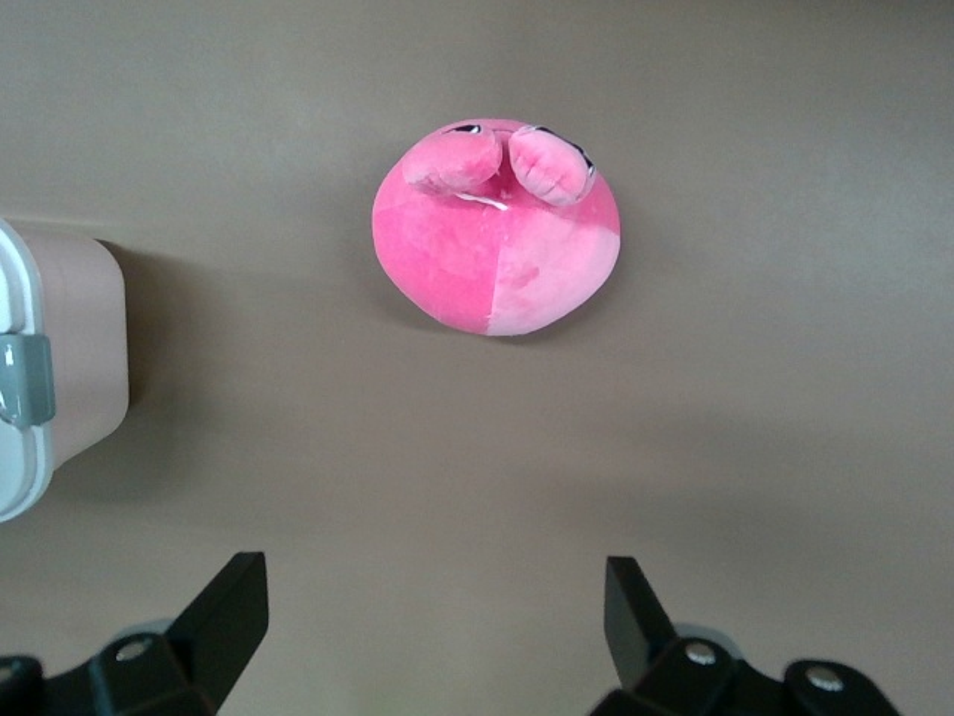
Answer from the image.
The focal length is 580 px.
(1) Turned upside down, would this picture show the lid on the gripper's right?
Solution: Yes
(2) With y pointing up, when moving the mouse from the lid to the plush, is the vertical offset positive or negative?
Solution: Positive
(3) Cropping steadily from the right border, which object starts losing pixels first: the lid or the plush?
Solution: The plush
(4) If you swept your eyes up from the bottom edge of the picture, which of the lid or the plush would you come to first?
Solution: The lid
